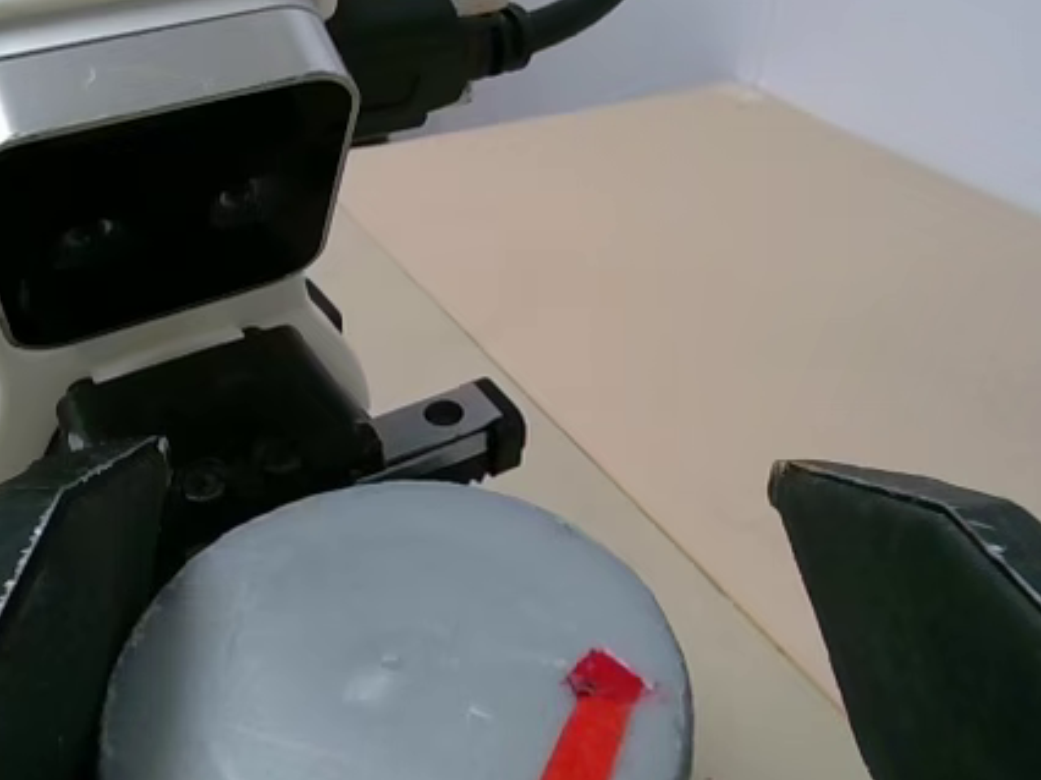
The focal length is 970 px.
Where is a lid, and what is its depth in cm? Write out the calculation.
Position in the image: (387, 720)
Edge pixels: (128, 646), (687, 766)
Apparent size = √((687 - 128)² + (766 - 646)²) = 572 px
Physical size ≈ 4.5 cm
Distance from the camera = focal length × physical size / apparent size = 970 × 4.5 / 572 = 7.6 cm
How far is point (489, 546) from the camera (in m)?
0.09
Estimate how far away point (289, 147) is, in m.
0.10
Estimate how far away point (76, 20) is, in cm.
9.1
